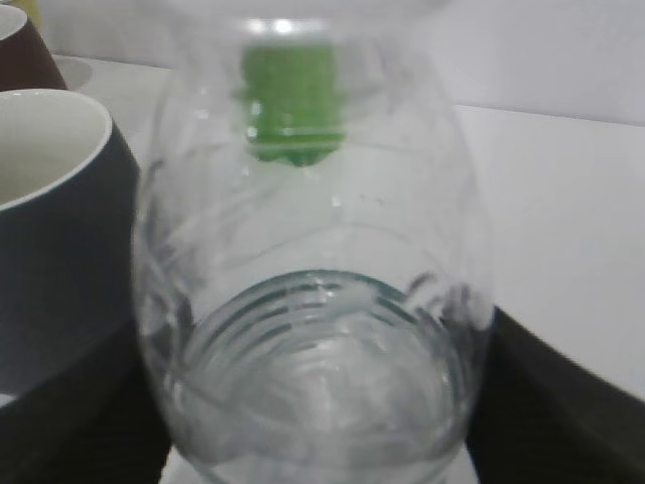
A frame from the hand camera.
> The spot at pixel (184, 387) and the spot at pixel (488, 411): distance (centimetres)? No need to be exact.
They're about 7 cm apart.
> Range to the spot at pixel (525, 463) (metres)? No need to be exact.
The spot at pixel (525, 463) sits about 0.08 m away.
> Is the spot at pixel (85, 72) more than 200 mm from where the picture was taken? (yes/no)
yes
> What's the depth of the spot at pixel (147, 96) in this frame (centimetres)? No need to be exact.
Looks like 36 cm.
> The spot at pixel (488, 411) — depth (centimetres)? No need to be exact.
Roughly 10 cm from the viewpoint.
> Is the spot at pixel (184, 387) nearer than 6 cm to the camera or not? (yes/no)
no
